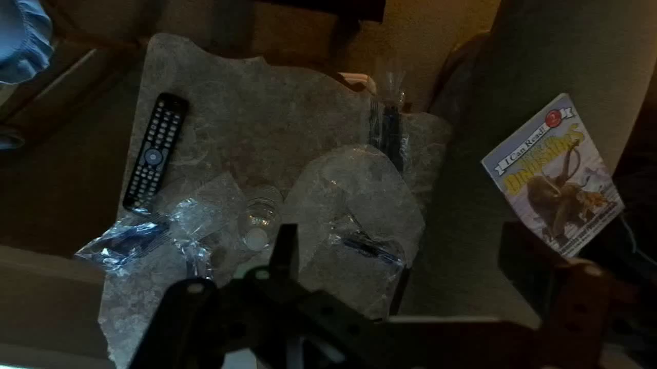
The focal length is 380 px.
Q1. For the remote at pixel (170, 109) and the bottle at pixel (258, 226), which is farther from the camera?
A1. remote

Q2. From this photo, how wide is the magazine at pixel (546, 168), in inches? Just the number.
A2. 6.0

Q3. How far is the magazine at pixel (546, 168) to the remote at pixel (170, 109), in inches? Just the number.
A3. 23.0

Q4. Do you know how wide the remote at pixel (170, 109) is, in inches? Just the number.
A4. 1.8

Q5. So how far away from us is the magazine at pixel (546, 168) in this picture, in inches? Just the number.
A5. 21.9

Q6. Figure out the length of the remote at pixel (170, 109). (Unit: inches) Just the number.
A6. 8.1

